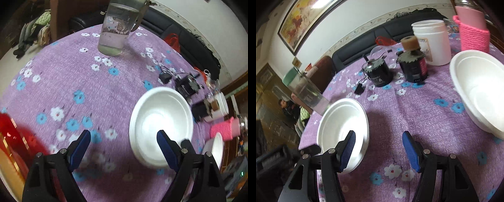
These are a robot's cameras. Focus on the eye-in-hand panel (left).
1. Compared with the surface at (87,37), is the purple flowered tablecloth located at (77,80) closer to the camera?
Yes.
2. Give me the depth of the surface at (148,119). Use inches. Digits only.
6.6
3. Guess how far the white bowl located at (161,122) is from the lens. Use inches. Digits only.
6.8
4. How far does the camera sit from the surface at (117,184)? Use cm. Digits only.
11.8
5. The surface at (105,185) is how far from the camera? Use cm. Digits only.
11.2
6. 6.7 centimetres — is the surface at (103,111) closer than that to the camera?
No.
